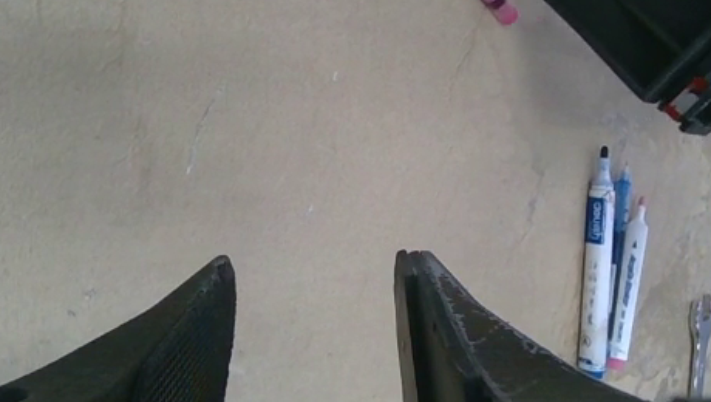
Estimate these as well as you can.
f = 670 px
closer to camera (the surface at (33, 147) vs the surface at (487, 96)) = surface at (33, 147)
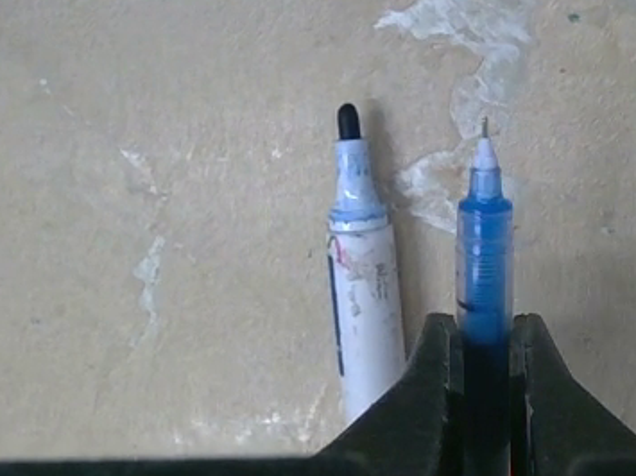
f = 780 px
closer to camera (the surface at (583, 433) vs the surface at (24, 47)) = surface at (583, 433)
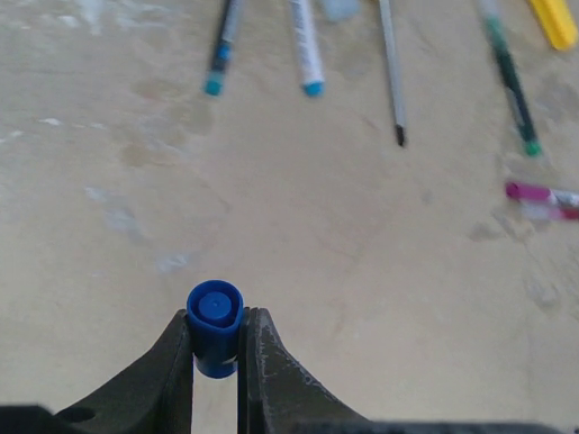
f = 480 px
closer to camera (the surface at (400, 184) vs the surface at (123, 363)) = surface at (123, 363)
